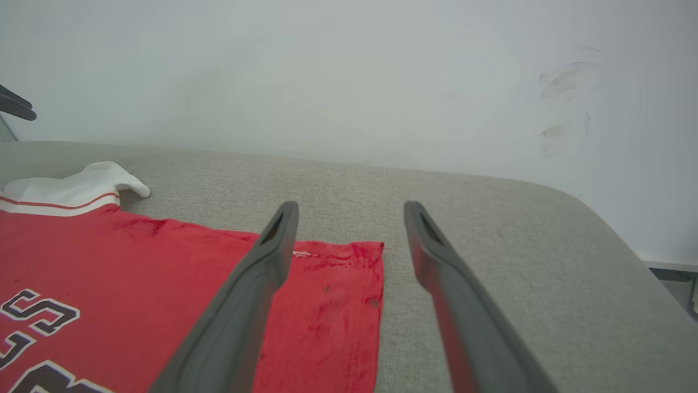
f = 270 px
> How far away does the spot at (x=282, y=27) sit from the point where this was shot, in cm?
47.2
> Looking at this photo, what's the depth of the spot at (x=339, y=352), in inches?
7.0
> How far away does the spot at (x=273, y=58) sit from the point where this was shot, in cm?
50.5
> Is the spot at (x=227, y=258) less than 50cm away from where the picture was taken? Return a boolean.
True
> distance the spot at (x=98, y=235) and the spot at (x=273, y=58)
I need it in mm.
403
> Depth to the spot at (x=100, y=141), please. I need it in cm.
69.0
